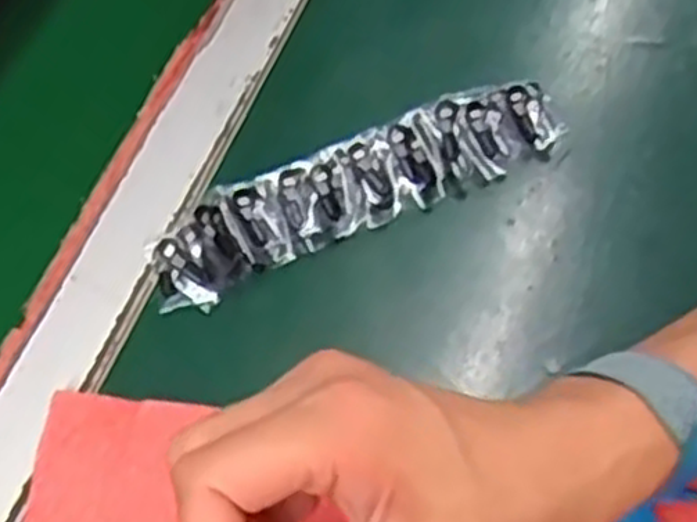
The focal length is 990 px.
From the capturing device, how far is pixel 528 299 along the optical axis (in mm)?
435

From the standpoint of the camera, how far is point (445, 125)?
460mm

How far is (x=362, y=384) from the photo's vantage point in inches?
11.08

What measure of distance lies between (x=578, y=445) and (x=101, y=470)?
19.2cm

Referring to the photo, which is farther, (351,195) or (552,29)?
(552,29)

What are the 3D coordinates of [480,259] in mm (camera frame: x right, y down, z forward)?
(59, -1, 445)

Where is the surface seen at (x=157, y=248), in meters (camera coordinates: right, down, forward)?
(-0.086, -0.006, 0.443)

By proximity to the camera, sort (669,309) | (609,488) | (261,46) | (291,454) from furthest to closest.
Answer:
(261,46), (669,309), (609,488), (291,454)

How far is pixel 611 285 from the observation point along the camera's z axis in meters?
0.439

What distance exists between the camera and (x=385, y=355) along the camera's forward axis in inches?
16.66

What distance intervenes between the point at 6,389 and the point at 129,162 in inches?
4.90

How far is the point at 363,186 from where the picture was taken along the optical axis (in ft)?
1.486

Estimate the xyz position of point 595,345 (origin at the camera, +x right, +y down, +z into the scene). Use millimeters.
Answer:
(105, 36, 425)

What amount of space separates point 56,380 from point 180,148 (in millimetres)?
131

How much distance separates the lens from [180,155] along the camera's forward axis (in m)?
0.479

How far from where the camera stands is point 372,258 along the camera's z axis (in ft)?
1.443

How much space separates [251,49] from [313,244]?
127mm

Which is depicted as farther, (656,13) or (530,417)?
(656,13)

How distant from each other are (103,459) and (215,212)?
0.116 metres

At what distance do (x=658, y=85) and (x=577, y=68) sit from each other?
0.040 metres

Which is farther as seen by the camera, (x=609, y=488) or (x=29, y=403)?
(x=29, y=403)

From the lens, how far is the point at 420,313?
43.0 centimetres

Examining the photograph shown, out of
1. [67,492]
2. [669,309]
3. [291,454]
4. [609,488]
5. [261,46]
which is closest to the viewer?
[291,454]
